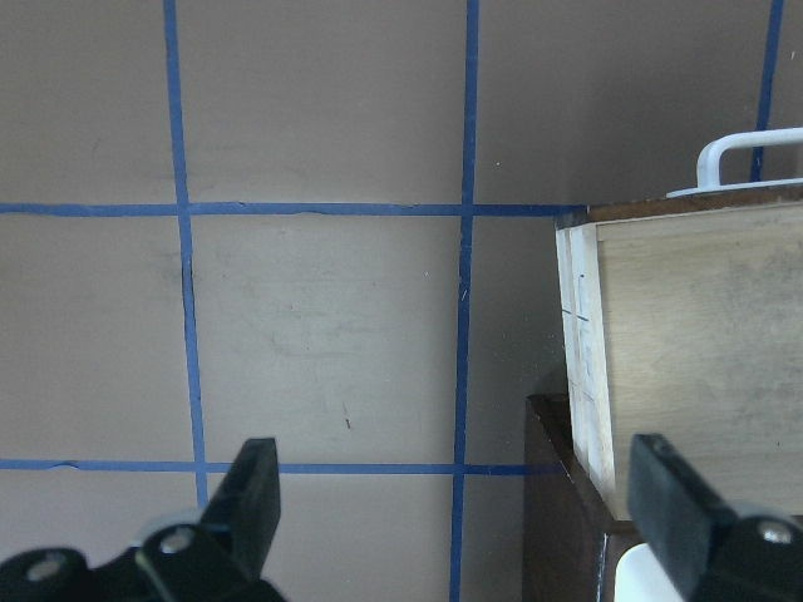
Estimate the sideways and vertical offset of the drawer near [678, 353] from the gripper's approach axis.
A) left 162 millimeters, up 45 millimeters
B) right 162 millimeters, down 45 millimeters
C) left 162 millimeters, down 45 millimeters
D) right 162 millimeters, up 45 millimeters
B) right 162 millimeters, down 45 millimeters
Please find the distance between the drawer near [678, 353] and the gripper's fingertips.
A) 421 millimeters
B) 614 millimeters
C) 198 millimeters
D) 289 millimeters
D) 289 millimeters
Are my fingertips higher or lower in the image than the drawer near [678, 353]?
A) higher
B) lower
B) lower
